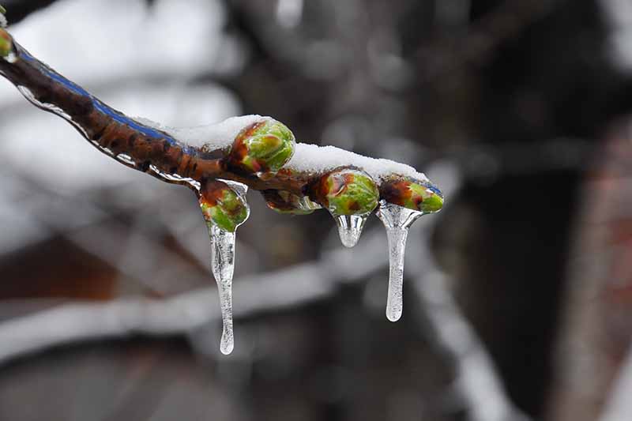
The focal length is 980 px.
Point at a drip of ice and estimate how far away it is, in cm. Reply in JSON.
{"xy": [224, 272], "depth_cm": 18.6}
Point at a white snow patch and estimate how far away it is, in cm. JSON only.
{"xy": [301, 152], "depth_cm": 15.9}
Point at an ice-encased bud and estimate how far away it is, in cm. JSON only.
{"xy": [348, 201], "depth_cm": 15.1}
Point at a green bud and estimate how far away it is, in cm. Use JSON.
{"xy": [263, 147], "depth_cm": 14.9}
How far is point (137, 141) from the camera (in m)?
0.146
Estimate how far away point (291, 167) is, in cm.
15.4
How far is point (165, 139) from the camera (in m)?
0.149
